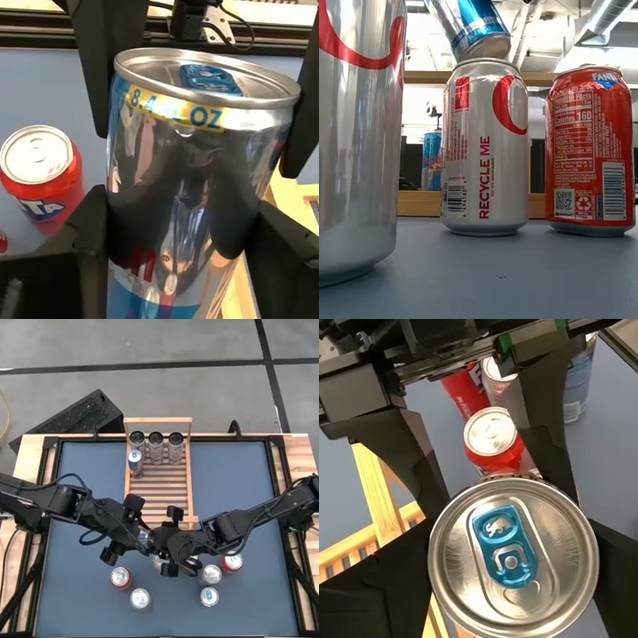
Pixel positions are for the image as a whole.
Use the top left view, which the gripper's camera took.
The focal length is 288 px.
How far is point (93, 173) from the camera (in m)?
0.352
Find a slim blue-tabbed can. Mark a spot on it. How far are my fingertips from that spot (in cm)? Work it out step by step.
Where the fingertips would meet: at (189, 209), depth ~ 10.9 cm
Slim blue-tabbed can: at (197, 168), depth ~ 7.3 cm
Ahead = object depth - fingertip depth = 7.3 - 10.9 = -3.6 cm
Right of the fingertips ~ -0.2 cm
Down from the fingertips ~ -1.6 cm
Straight-line distance = sqrt(ahead**2 + right**2 + down**2) = sqrt((-3.6)**2 + (-0.2)**2 + (-1.6)**2) = 3.9 cm
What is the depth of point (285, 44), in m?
0.526
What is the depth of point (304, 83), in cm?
7.9
